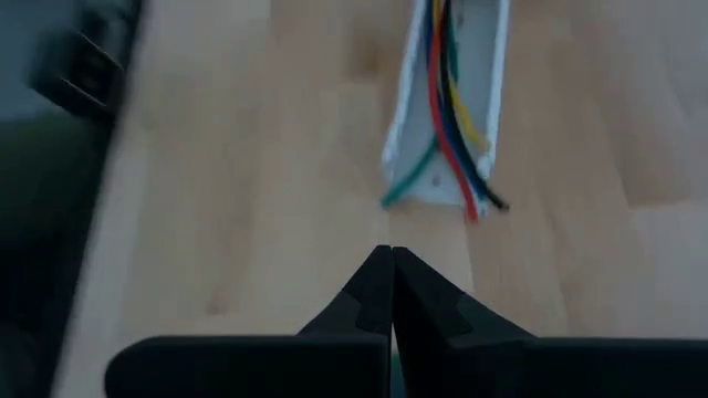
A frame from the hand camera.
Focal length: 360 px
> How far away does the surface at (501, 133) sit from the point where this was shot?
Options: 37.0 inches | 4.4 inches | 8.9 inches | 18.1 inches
8.9 inches
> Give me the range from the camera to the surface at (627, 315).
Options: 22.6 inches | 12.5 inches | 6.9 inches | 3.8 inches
6.9 inches
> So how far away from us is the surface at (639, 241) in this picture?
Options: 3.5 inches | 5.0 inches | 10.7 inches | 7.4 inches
7.4 inches
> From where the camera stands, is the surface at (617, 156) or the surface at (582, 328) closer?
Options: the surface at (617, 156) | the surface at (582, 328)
the surface at (582, 328)
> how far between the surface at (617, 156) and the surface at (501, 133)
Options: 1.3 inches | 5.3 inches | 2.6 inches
2.6 inches
